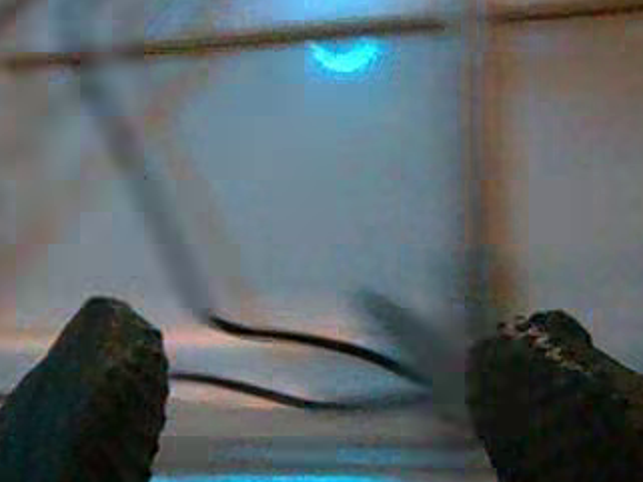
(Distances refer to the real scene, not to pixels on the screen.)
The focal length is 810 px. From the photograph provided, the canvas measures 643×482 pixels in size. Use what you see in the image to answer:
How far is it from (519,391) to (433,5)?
318 mm

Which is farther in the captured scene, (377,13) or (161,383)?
(377,13)

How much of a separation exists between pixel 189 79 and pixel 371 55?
9.5 centimetres

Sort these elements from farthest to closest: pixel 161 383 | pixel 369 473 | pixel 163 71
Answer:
pixel 163 71 > pixel 369 473 > pixel 161 383

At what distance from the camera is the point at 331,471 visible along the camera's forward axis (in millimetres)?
370

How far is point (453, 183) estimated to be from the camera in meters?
0.40

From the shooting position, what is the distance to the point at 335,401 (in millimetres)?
424

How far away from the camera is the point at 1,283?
45.5 cm

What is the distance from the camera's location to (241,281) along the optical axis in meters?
0.43

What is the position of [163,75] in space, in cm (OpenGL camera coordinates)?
(-8.3, 8.7, -41.7)

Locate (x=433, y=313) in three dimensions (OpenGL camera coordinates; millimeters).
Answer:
(56, -37, -409)

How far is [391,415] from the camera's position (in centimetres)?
41.4

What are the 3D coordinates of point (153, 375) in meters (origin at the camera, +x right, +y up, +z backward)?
(-0.021, -0.017, -0.097)

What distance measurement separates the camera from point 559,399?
0.279 ft

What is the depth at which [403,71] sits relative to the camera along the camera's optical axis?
39.5cm

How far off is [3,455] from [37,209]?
0.40 meters

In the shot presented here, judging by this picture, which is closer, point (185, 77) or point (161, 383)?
point (161, 383)

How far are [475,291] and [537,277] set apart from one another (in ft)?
0.12

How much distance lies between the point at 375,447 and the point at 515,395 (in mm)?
302

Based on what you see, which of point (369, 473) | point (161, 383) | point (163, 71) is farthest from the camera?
point (163, 71)

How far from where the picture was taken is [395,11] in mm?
389

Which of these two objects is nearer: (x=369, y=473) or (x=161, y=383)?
(x=161, y=383)

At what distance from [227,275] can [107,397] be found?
1.168 feet
